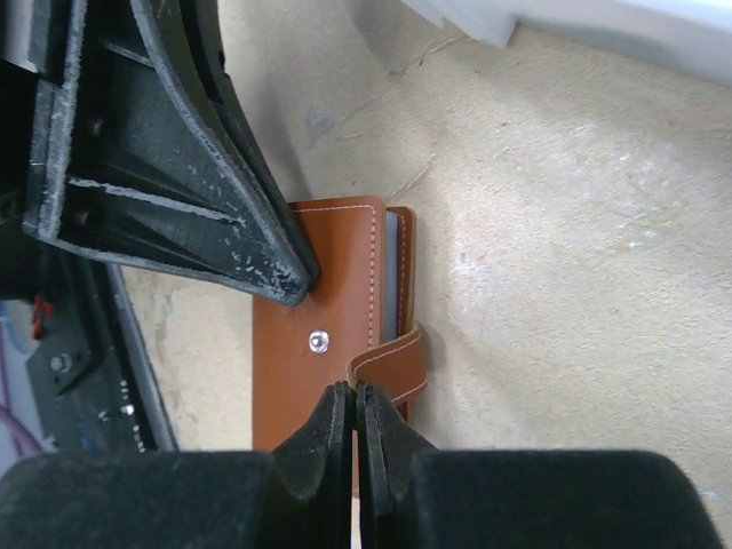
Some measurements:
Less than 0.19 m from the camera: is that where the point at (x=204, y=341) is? Nope
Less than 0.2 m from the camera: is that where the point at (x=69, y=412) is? Nope
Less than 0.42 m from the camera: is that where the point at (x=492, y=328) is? Yep
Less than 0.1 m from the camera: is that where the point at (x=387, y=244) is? Nope
